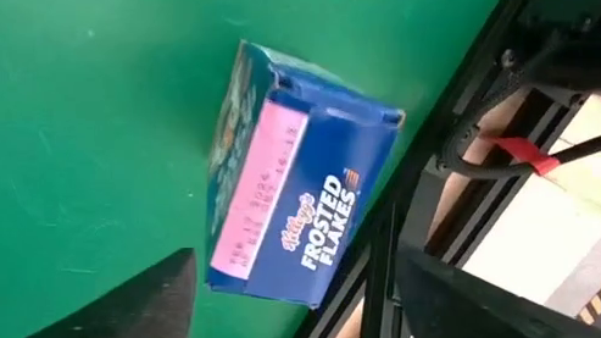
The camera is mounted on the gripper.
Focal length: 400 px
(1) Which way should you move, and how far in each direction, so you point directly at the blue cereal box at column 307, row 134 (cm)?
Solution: Right by 0.0 centimetres and up by 3.5 centimetres.
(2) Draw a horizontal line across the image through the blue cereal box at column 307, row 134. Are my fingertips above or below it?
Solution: Below.
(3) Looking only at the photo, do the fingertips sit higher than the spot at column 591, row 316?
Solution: Yes.
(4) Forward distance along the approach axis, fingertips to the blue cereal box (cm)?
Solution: 1.1 centimetres.
